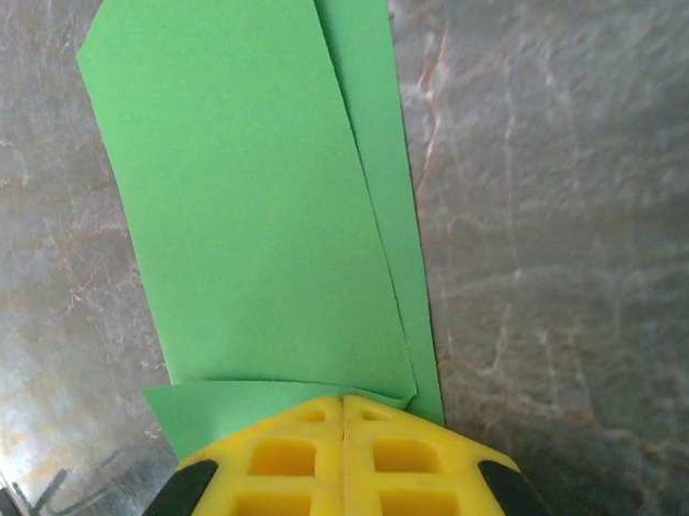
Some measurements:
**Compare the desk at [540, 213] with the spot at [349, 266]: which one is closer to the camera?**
the desk at [540, 213]

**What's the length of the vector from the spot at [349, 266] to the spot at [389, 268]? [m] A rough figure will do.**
0.01m

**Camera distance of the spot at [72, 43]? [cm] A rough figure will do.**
15cm

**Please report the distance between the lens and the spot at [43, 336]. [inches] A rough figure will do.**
9in

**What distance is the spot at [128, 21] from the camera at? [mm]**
121mm

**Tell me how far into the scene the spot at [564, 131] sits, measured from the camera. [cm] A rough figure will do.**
6cm

